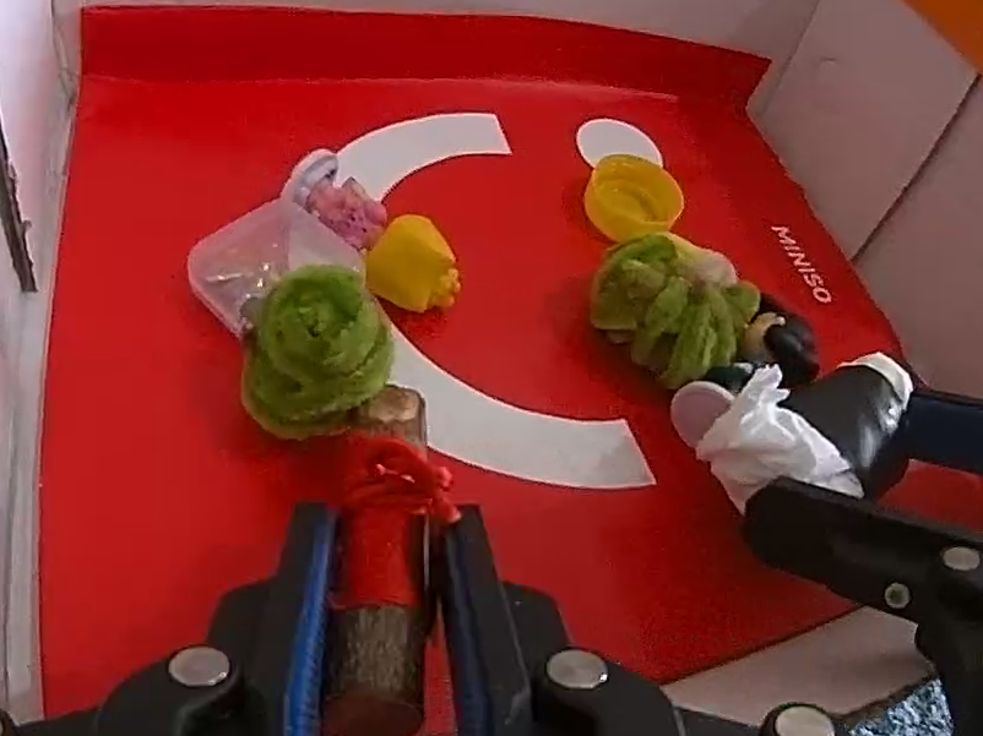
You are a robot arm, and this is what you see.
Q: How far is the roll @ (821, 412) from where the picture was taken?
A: Roughly 146 mm.
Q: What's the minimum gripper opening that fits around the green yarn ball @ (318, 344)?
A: Something like 29 mm.
